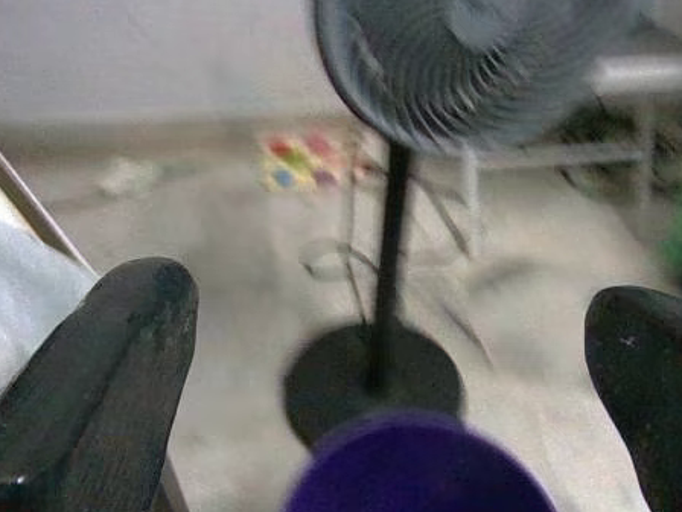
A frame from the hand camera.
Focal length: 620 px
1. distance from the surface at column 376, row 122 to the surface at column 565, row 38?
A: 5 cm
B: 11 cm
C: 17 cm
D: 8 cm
C
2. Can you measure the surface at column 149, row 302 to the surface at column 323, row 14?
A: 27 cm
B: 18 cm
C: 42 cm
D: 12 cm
C
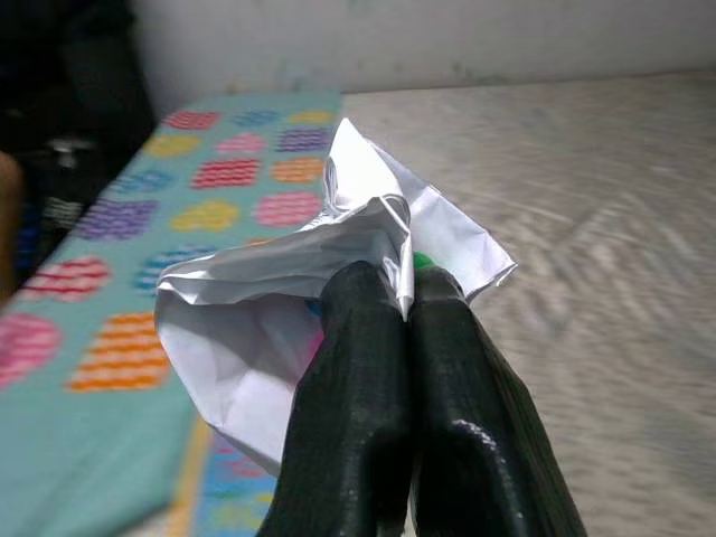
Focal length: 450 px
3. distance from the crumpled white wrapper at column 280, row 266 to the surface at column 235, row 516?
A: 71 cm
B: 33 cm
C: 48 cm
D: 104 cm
B
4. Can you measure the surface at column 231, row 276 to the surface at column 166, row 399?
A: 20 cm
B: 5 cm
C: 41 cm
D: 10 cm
C
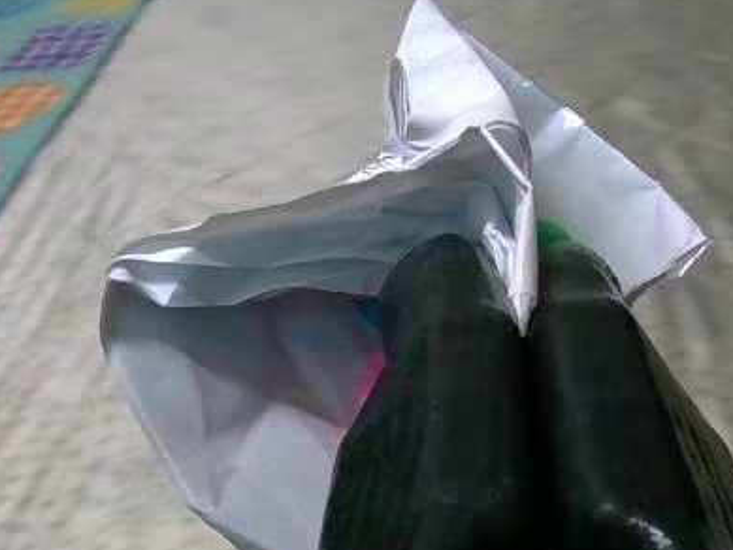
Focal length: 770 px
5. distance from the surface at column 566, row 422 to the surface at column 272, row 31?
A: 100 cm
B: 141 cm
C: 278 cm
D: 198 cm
A
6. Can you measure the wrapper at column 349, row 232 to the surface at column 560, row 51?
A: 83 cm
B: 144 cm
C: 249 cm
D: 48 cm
A
